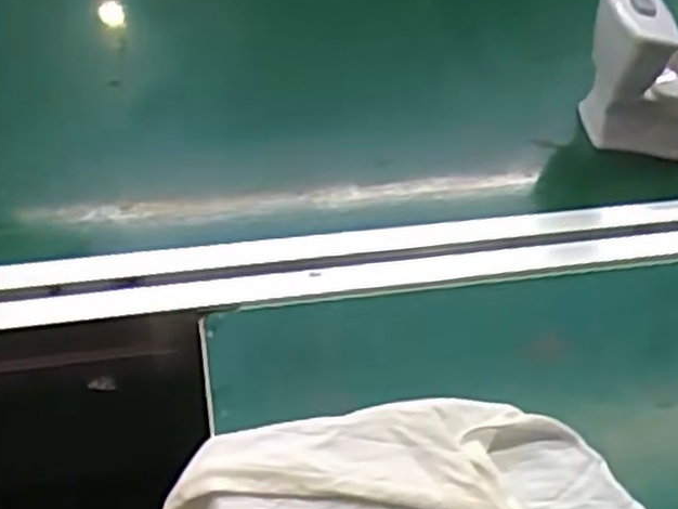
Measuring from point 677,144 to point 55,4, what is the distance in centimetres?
67.7

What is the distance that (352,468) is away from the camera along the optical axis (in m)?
0.371

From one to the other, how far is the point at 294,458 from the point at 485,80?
3.136ft

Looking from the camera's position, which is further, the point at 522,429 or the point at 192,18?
the point at 192,18

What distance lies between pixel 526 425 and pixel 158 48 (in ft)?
2.417

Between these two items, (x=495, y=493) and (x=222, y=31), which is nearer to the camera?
(x=495, y=493)

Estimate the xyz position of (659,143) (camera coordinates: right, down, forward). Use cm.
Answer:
(20.8, -7.2, 54.1)

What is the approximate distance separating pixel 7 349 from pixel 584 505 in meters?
0.280

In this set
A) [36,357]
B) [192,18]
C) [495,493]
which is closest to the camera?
[495,493]

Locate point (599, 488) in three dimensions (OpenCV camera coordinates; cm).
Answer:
(11.7, 10.5, 38.1)

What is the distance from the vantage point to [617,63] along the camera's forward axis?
0.495 m

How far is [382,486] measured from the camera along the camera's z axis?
0.369 m

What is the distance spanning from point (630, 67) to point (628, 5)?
41 millimetres

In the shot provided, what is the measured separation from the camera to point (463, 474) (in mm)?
369

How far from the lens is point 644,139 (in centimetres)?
53.8

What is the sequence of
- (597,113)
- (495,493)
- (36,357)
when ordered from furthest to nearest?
(597,113) → (36,357) → (495,493)

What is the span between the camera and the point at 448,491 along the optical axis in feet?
1.206

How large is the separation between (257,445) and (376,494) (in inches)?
2.20

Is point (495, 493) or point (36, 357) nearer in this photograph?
point (495, 493)

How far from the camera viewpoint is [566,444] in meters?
0.392

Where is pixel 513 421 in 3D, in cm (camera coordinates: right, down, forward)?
(8.0, 7.6, 38.7)

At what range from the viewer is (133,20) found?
3.084ft

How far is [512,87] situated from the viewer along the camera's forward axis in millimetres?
1304
